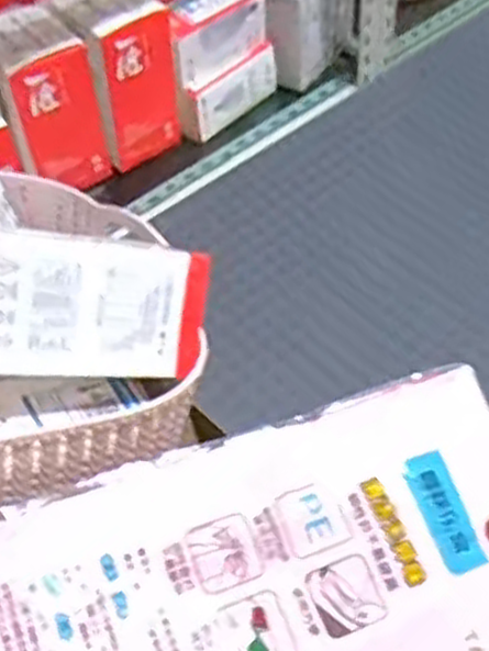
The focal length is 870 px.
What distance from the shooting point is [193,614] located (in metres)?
0.337

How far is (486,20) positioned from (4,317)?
0.851 metres

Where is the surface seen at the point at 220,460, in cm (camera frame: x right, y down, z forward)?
(-1.0, 5.8, 37.1)

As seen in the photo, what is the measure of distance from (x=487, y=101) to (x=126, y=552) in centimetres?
94.5

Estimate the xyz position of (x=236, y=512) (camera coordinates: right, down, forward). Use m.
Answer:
(-0.003, 0.078, 0.358)

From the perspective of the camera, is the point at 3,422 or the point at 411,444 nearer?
the point at 411,444

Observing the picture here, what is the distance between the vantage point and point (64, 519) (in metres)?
0.347

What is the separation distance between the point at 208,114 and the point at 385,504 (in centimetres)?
63.2

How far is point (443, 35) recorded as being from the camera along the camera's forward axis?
1.103 m

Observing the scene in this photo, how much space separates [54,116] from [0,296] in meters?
0.431

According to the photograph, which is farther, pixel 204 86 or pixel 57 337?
pixel 204 86

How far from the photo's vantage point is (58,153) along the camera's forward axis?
84.7cm

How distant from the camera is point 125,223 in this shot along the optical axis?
0.577m

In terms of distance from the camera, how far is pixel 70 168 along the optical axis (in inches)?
34.08

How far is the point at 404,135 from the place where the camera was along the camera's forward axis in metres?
1.189

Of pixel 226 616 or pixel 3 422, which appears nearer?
pixel 226 616

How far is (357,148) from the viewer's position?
3.964 feet

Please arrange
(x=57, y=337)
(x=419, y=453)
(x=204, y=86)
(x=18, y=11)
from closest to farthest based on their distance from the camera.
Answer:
(x=419, y=453), (x=57, y=337), (x=18, y=11), (x=204, y=86)

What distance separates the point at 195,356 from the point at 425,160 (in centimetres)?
79.4

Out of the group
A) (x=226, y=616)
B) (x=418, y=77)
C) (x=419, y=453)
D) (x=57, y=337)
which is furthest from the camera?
(x=418, y=77)

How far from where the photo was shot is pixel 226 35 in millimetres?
894

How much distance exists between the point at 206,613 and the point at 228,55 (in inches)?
27.18

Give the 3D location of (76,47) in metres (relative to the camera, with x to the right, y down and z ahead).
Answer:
(-0.151, -0.250, 0.795)
